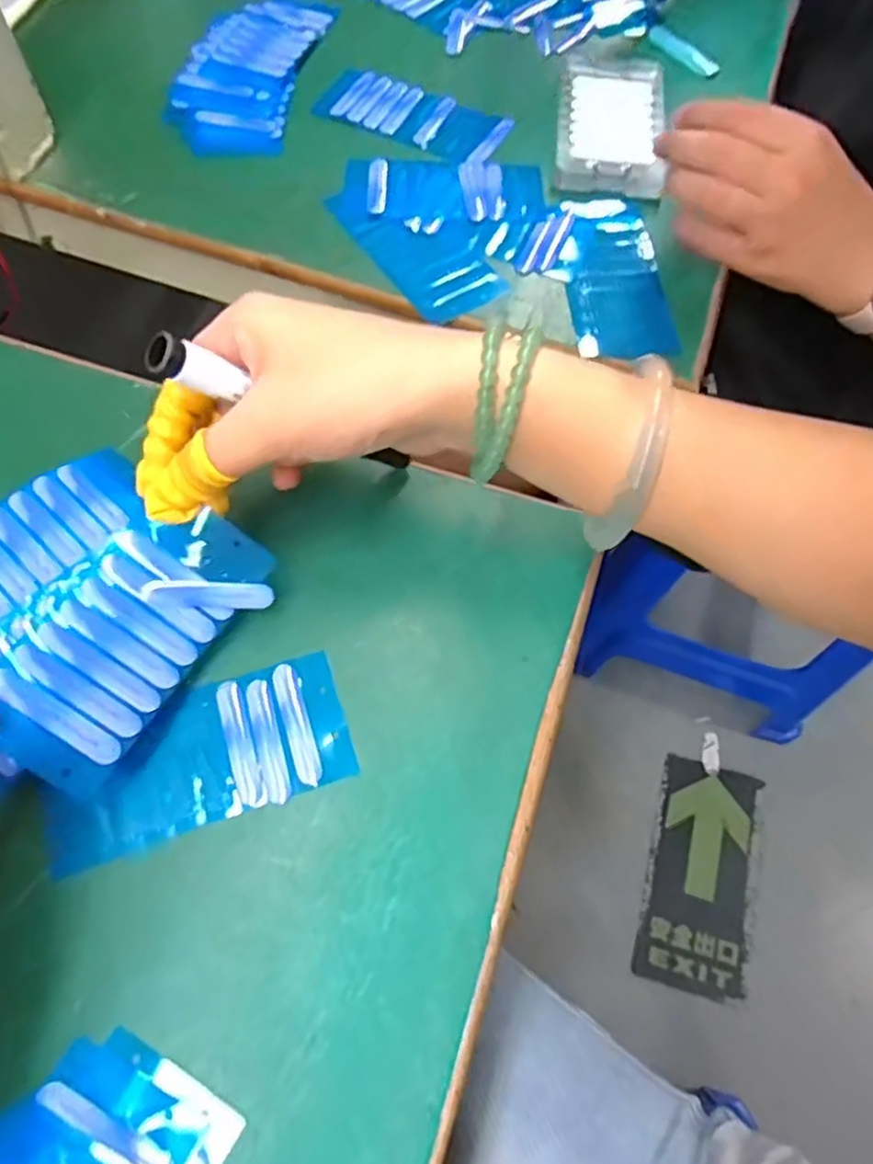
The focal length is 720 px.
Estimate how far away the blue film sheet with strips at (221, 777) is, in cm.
28.9
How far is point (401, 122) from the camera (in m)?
0.46
